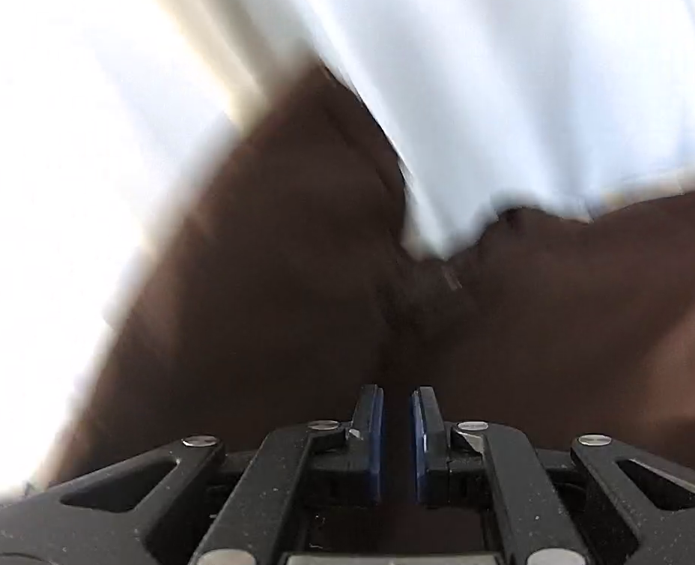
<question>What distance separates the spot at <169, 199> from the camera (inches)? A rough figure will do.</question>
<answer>approximately 22 in</answer>
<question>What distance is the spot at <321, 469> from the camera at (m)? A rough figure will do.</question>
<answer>approximately 0.09 m</answer>
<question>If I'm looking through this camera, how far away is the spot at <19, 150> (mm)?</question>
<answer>approximately 568 mm</answer>
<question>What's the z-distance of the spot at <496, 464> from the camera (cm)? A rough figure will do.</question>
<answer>approximately 8 cm</answer>
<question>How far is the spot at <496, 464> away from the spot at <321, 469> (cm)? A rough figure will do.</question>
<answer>approximately 3 cm</answer>
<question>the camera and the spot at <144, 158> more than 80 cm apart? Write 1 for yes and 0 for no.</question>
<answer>0</answer>
